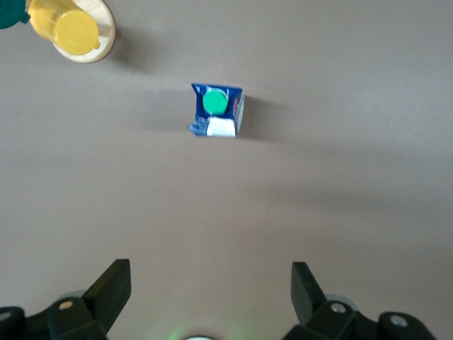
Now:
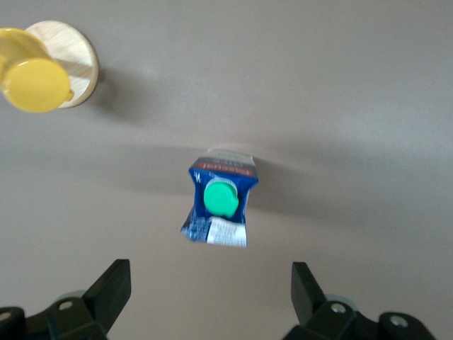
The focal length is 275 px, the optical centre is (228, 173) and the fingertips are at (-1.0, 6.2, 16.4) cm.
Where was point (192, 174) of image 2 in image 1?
[193, 87]
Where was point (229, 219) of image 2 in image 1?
[222, 116]
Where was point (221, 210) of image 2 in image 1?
[216, 109]
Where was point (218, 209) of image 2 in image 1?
[213, 109]
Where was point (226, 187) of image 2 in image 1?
[218, 93]
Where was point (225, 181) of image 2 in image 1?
[218, 91]
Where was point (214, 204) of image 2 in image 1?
[210, 106]
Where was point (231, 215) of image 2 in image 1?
[222, 112]
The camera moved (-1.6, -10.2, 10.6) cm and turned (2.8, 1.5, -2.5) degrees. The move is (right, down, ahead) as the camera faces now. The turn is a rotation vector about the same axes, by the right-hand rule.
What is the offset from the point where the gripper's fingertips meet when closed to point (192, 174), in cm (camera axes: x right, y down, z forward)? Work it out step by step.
In image 1: (193, 87)
Lens distortion: small
With the camera's turn undone = (193, 87) rotated by (-2.8, -1.5, 2.5) degrees = (190, 100)
Shift in y = 100 − 174 = -74 px
Pixels from centre = 100 − 173 = -73 px
Depth = (focal length × move down − pixels from centre × move ahead) / shift = (275 × (-10.2) − (-73) × 10.6) / (-74) = (-2805 − (-773.8)) / (-74) = -2031.2 / (-74) = 27.4 cm
Right of the camera = (x − centre x) × depth / focal length = (192 − 228) × 27.4 / 275 = -3.6 cm
Down from the camera = (y − centre y) × depth / focal length = (174 − 173) × 27.4 / 275 = 0.1 cm
Offset = (right, down, depth) − fingertips = (-3.6, 0.1, 27.4) − (-1.0, 6.2, 16.4) = (-2.6, -6.1, 11.0) cm
Between the fingers? no
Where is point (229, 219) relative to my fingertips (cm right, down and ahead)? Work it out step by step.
In image 1: (222, 116)
Lens distortion: small
With the camera's turn undone = (222, 116) rotated by (-2.8, -1.5, 2.5) degrees = (217, 129)
Shift in y = 129 − 219 = -90 px
Pixels from centre = 129 − 173 = -44 px
Depth = (focal length × move down − pixels from centre × move ahead) / shift = (275 × (-10.2) − (-44) × 10.6) / (-90) = (-2805 − (-466.4)) / (-90) = -2338.6 / (-90) = 26.0 cm
Right of the camera = (x − centre x) × depth / focal length = (229 − 228) × 26.0 / 275 = 0.1 cm
Down from the camera = (y − centre y) × depth / focal length = (219 − 173) × 26.0 / 275 = 4.3 cm
Offset = (right, down, depth) − fingertips = (0.1, 4.3, 26.0) − (-1.0, 6.2, 16.4) = (1.1, -1.9, 9.6) cm
Between the fingers? no
